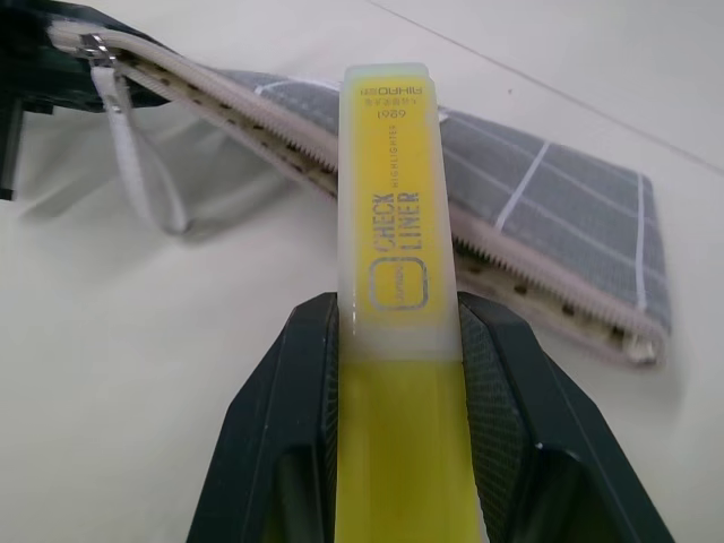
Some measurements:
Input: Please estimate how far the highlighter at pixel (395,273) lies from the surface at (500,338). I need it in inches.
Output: 1.1 in
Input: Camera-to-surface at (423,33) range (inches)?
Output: 12.4 in
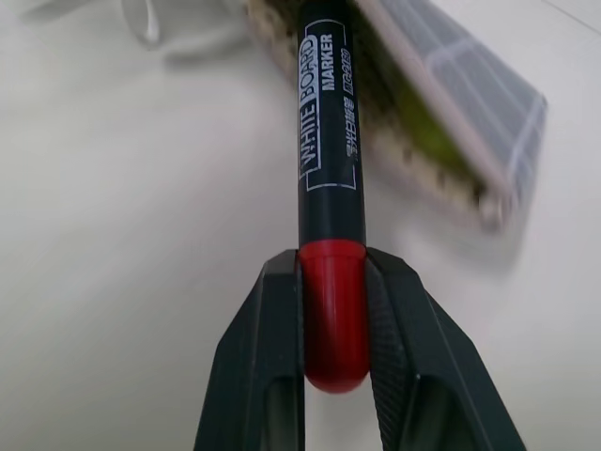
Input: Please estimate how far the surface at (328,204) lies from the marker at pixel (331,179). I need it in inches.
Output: 0.3 in
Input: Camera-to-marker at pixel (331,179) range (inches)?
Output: 3.8 in
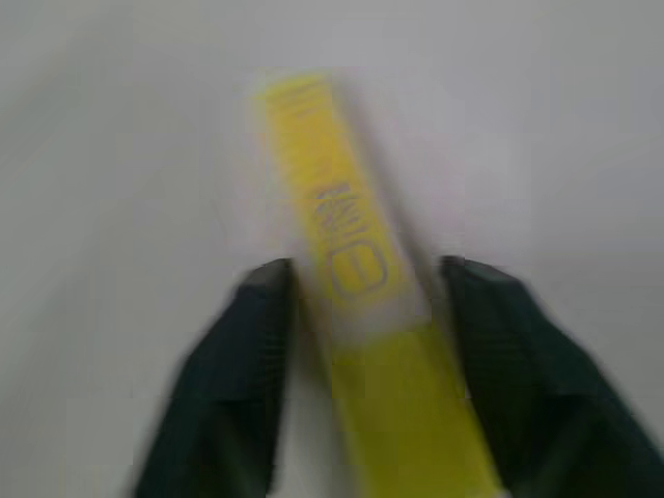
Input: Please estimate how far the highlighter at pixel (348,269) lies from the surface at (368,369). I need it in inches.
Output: 0.9 in
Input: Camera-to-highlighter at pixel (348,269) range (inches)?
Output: 3.7 in
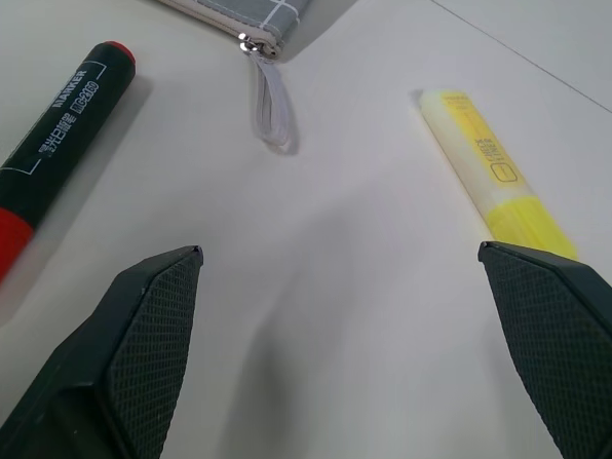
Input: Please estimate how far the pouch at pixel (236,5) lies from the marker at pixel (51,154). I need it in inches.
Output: 4.5 in
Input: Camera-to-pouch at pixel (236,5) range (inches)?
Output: 7.6 in
